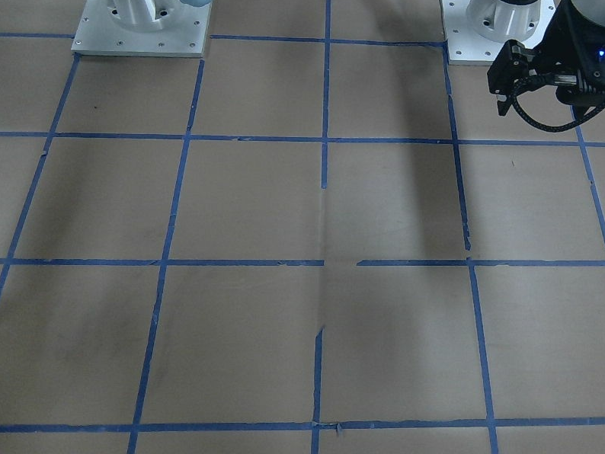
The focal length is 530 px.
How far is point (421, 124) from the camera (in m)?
0.995
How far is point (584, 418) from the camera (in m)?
0.753
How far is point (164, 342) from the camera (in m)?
0.777
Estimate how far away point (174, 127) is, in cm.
97.2
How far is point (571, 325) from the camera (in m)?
0.823
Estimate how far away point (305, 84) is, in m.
1.031
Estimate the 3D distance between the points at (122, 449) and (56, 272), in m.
0.292
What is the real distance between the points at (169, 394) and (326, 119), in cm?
52.3
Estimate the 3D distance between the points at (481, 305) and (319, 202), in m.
0.314
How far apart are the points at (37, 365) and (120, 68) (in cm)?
55.9
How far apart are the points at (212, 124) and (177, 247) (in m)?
0.248
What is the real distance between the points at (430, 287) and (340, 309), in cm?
14.7
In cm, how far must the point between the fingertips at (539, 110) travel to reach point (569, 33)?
14.9
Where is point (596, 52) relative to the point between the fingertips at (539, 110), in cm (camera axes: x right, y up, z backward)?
0.3, 3.2, 15.0
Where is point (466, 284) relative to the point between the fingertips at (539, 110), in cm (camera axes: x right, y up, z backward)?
-4.6, -24.8, -21.1
